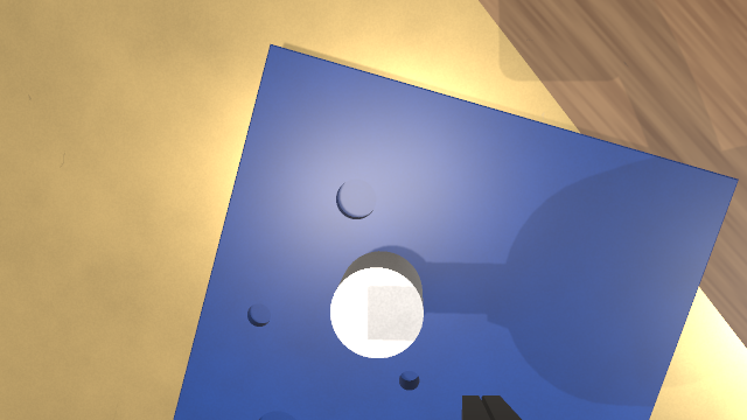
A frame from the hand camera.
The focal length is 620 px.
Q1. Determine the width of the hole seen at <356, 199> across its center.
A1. roughly 1.4cm

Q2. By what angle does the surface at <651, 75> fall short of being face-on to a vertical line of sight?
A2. roughly 0 degrees

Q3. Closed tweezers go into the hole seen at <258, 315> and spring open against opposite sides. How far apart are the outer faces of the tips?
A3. roughly 0.9cm

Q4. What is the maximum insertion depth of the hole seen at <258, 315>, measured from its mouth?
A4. roughly 0.4cm

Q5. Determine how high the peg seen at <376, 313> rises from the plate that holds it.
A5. roughly 2.7cm

